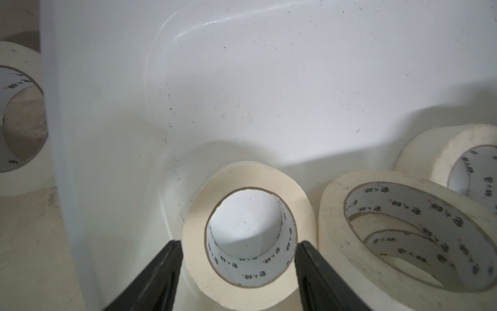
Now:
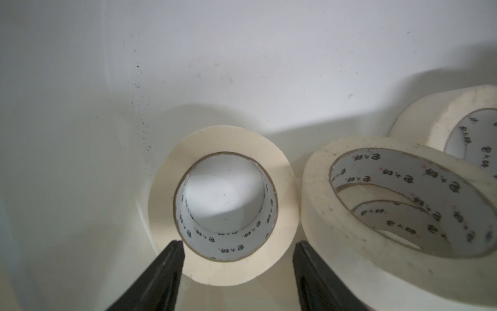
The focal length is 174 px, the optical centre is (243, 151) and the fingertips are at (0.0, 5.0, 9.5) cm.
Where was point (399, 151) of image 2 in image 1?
[405, 186]
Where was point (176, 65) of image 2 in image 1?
[203, 107]
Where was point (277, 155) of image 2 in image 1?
[296, 190]
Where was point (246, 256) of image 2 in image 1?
[269, 283]
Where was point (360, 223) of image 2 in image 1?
[375, 256]
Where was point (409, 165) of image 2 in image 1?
[416, 198]
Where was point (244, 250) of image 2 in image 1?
[266, 276]
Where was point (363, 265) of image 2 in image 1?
[380, 296]
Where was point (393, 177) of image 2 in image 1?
[401, 208]
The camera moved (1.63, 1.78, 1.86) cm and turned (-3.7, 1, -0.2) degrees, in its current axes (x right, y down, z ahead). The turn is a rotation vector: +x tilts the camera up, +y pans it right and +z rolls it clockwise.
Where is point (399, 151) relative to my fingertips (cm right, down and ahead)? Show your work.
Match in image 1: (405, 186)
Lens distortion: small, but non-square pixels can throw off triangulation
Depth by eye ≈ 13.2 cm
Right of the camera = (x − centre x) × depth ÷ focal length = (399 − 243) × 13.2 ÷ 174 = 11.8 cm
Down from the camera = (y − centre y) × depth ÷ focal length = (151 − 151) × 13.2 ÷ 174 = 0.0 cm
From the fingertips = (right, down, depth) − fingertips = (11.8, 0.0, 13.2) − (0.0, 5.0, 9.5) = (11.8, -5.0, 3.7) cm
Between the fingers? no
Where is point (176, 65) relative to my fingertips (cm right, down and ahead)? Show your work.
Match in image 1: (203, 107)
Lens distortion: small
Corrected for the turn = (203, 107) rotated by (3.7, -1, 0.2) degrees = (199, 94)
Disparity in y = 94 − 65 = 29 px
Pixels from centre = 94 − 151 = -57 px
Depth = (focal length × move down − pixels from centre × move ahead) ÷ disparity = (174 × 1.78 − (-57) × 1.86) ÷ 29 = (309.72 − (-106.02)) ÷ 29 = 415.74 ÷ 29 = 14.3 cm
Right of the camera ≈ -5.5 cm
Down from the camera ≈ -6.6 cm
From the fingertips = (right, down, depth) − fingertips = (-5.5, -6.6, 14.3) − (0.0, 5.0, 9.5) = (-5.5, -11.6, 4.8) cm
Between the fingers? no
